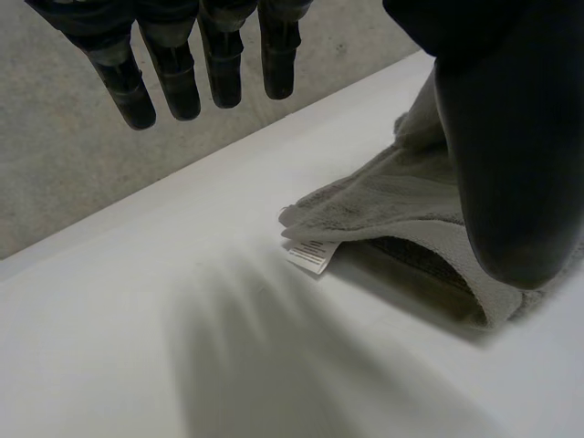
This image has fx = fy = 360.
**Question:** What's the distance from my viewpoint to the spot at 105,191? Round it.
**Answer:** Maybe 24 in.

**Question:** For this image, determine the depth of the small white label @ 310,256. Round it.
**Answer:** The small white label @ 310,256 sits about 10 in away.

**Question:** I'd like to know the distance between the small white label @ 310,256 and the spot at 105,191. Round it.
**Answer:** It comes to 19 in.

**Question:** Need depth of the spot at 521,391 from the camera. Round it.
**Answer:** About 6 in.

